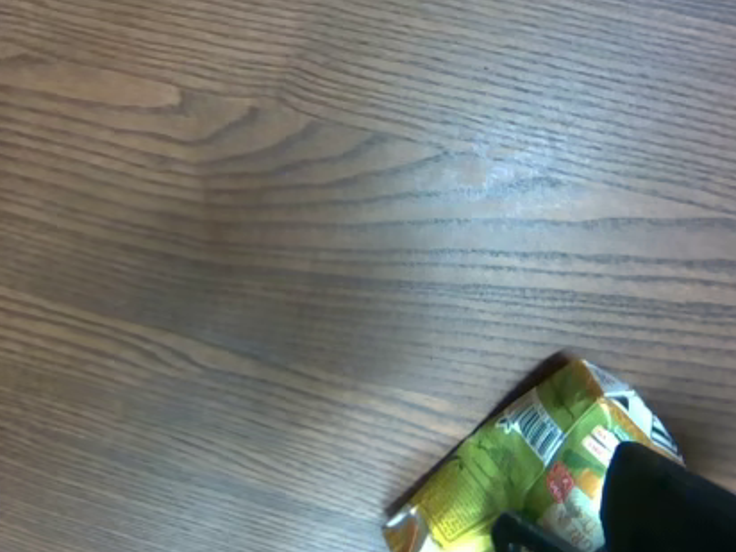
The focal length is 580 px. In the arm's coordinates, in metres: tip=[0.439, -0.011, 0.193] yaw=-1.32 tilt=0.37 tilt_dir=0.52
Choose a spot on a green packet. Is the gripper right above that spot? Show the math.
Green packet: pixel (526, 467)
Spot straight below the gripper: (325, 296)
Gap right in the image: about 0.092 m
Gap up in the image: about -0.070 m
Image right, in the arm's axes = (cos(yaw), sin(yaw)) = (cos(-1.32), sin(-1.32)) = (0.248, -0.969)
Image up, in the arm's axes = (-sin(yaw), cos(yaw)) = (0.969, 0.248)
Move = gap right * image right + gap up * image up = 0.092 * (0.248, -0.969) + (-0.070) * (0.969, 0.248) = (-0.045, -0.107) m
New position = tip + move = (0.439, -0.011) + (-0.045, -0.107) = (0.394, -0.118) m
Distance to move = sqrt((-0.045)^2 + (-0.107)^2) = 0.116 m
Lined up (within 0.02 m)? 0.116 >= 0.02, so no
